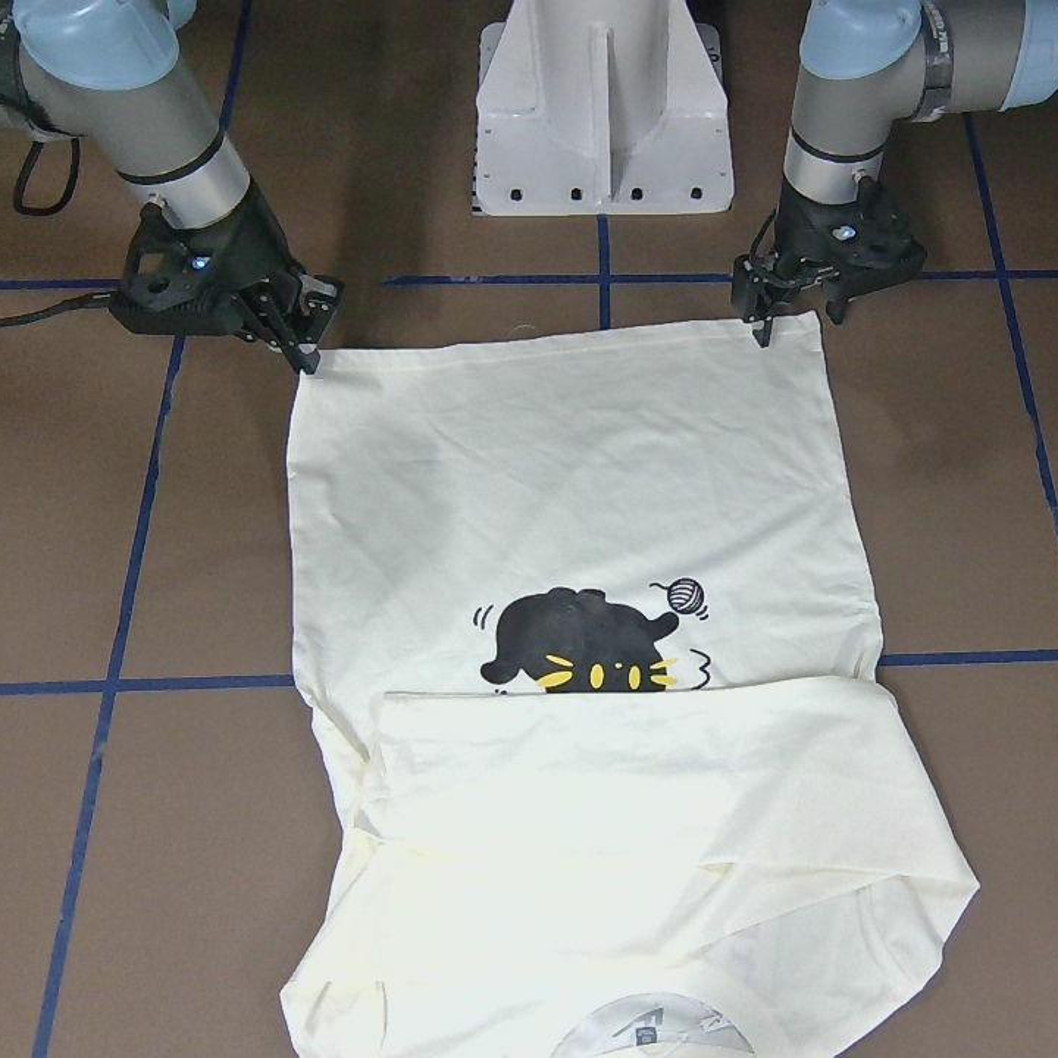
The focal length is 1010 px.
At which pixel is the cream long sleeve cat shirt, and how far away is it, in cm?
(620, 760), 79.8 cm
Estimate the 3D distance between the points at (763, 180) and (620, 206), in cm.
15.8
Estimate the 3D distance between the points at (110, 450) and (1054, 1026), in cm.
89.9
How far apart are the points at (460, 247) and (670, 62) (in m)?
0.28
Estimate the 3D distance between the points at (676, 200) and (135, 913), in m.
0.79
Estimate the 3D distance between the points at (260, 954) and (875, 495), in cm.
61.5
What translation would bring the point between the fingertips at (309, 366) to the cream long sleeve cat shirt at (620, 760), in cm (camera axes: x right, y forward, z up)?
27.1, -7.0, -32.2
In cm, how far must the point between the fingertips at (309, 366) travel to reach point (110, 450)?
19.9
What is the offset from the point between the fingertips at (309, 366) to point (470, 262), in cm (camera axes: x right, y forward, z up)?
11.0, 13.7, 12.6
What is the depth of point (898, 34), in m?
0.68
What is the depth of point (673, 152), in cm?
105.9
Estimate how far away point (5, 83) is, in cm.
60.8
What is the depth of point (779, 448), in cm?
92.4
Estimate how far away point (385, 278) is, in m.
0.99
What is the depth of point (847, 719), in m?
0.80
